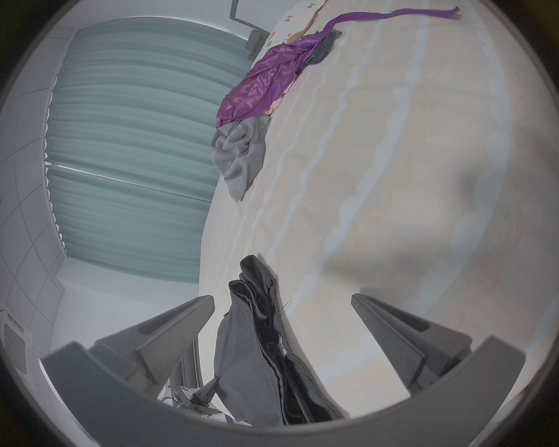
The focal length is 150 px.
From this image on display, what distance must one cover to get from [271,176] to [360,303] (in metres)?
0.23

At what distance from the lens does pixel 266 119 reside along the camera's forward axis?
342 mm

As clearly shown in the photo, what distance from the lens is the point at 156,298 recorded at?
1.79 meters

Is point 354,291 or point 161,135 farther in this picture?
point 161,135

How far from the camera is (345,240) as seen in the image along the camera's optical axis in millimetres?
114

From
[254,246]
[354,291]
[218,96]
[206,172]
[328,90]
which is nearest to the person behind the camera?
[354,291]

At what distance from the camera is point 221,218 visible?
60.9cm

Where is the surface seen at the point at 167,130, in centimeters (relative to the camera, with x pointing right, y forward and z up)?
(-103.9, 105.9, 86.6)

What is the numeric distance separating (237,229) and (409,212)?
0.35 metres

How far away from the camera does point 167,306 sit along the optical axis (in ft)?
5.91

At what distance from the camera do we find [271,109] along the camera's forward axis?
0.34m

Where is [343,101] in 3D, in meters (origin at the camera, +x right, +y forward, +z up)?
(0.074, 0.136, 0.141)

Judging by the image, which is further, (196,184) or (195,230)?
(195,230)

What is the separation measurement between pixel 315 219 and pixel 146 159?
1.78 meters

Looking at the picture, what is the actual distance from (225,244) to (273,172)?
30.8 cm

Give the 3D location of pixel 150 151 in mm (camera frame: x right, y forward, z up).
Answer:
(-1246, 1095, 704)

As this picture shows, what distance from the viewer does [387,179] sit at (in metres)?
0.09

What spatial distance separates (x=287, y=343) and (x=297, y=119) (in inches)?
12.22

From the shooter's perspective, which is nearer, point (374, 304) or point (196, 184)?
point (374, 304)

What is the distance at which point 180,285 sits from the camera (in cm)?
216.7

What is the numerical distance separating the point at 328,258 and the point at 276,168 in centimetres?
17.9

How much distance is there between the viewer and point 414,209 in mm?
73

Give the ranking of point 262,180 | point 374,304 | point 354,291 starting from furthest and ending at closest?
point 262,180 > point 354,291 > point 374,304
